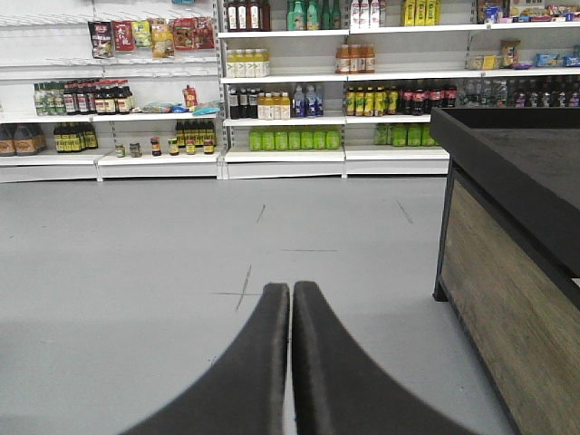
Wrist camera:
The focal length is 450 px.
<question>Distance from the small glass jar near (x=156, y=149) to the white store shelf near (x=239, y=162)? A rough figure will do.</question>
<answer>25 inches</answer>
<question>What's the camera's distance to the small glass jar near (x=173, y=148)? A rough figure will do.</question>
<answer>130 inches</answer>
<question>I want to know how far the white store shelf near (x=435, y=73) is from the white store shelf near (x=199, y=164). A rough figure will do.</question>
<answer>69 inches</answer>
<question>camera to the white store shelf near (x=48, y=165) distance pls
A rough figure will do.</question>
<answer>129 inches</answer>
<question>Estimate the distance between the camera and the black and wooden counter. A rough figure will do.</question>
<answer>44 inches</answer>
